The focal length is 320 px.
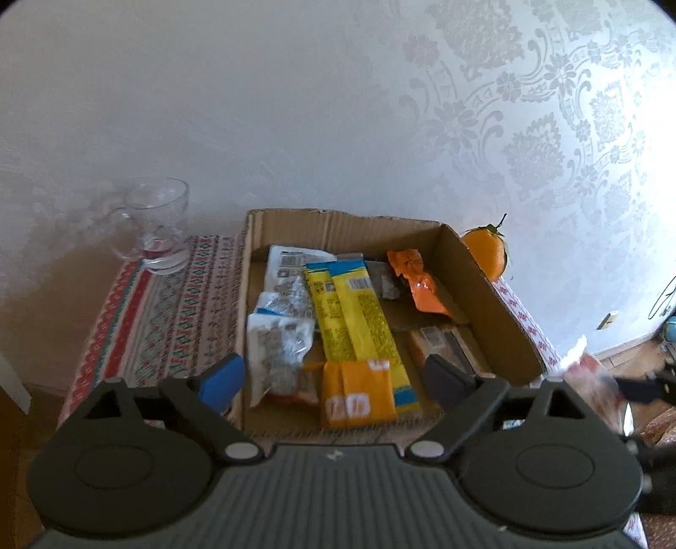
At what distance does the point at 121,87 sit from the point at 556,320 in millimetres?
1066

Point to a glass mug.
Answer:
(159, 224)

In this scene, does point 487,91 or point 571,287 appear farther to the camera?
point 571,287

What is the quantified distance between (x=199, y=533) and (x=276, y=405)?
0.660ft

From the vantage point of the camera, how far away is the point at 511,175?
426 millimetres

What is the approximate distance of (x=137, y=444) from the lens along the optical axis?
51 millimetres

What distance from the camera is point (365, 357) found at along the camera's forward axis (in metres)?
0.262

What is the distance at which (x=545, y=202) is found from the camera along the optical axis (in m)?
0.471

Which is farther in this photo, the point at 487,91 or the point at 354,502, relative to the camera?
the point at 487,91

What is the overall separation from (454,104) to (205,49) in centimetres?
31.4

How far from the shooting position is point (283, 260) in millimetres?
347

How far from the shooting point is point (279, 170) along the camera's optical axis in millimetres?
370

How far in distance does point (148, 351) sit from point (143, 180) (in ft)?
0.729

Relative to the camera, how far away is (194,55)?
0.256 m

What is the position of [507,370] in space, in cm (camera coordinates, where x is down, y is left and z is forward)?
(8.5, -16.8, 26.5)

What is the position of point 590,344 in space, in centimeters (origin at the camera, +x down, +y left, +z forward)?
(25.0, -105.2, 96.0)

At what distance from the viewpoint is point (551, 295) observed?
65.2cm

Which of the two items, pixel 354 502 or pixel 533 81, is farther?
pixel 533 81
